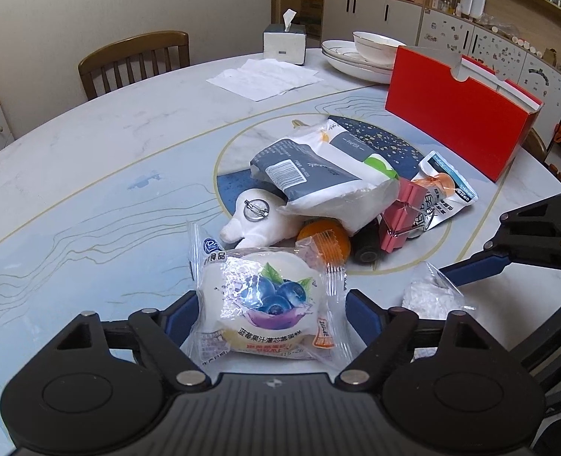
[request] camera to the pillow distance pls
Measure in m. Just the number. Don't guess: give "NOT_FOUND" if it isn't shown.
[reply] NOT_FOUND
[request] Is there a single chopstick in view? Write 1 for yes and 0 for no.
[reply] 0
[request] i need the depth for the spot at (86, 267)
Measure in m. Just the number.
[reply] 0.186
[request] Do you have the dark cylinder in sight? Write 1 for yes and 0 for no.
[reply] 1
